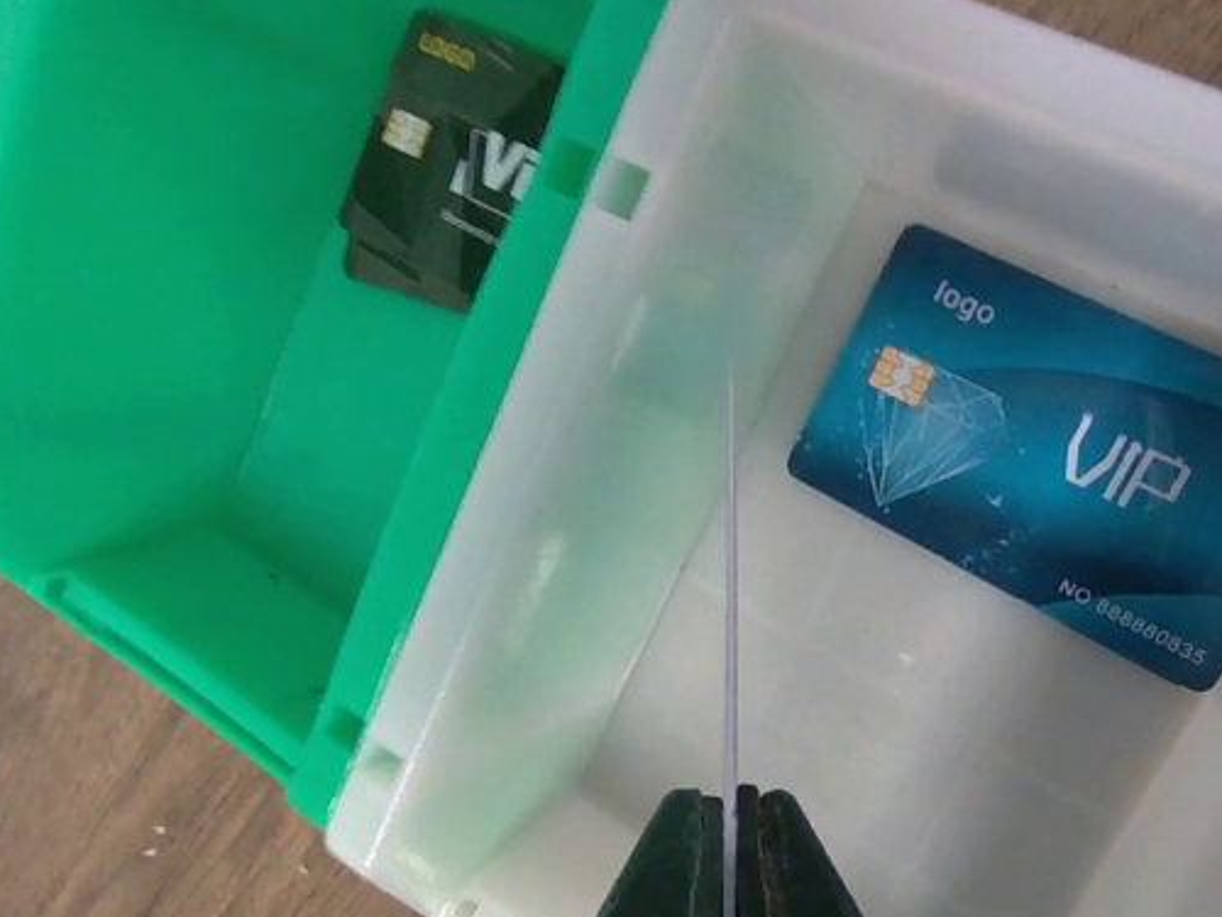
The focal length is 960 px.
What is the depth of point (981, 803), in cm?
18.5
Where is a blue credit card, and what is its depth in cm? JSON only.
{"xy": [1127, 480], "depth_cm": 16.9}
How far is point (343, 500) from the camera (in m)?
0.236
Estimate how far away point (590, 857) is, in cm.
19.7
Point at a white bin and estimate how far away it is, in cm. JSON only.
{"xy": [1140, 883], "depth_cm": 15.4}
